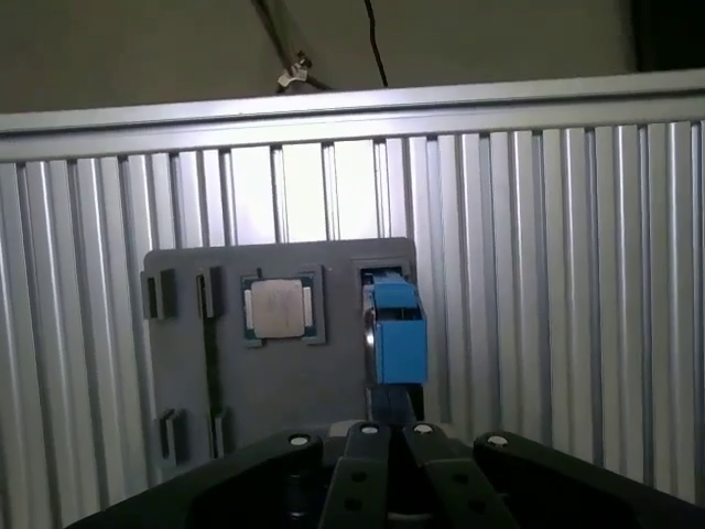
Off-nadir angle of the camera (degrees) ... 3 deg
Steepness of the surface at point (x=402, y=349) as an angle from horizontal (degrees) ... 2 deg
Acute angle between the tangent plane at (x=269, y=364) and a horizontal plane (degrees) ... 3 deg
